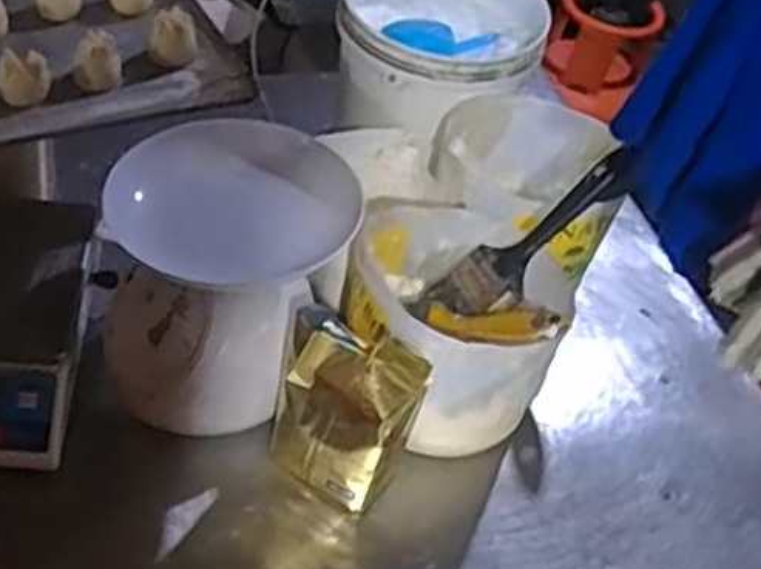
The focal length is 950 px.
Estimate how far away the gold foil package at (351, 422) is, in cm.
73.6
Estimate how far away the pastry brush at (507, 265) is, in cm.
76.9
